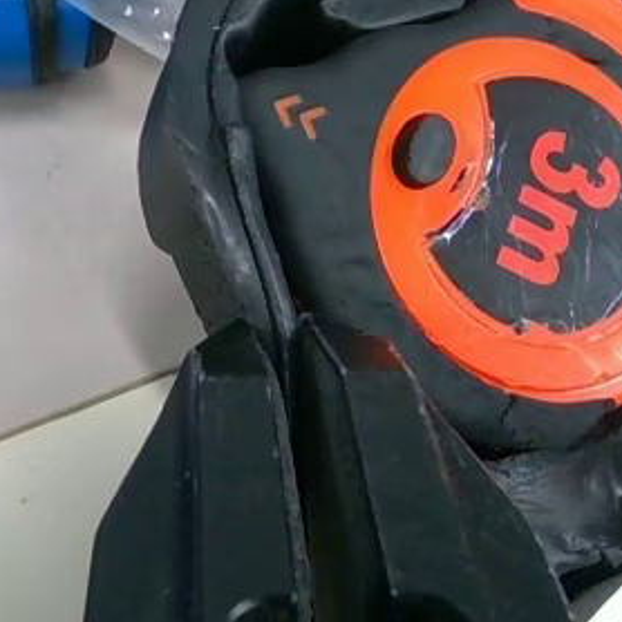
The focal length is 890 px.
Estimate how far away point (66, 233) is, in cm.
19.7
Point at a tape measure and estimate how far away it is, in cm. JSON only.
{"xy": [493, 200], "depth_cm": 10.3}
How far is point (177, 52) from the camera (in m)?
0.101
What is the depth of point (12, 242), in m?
0.195
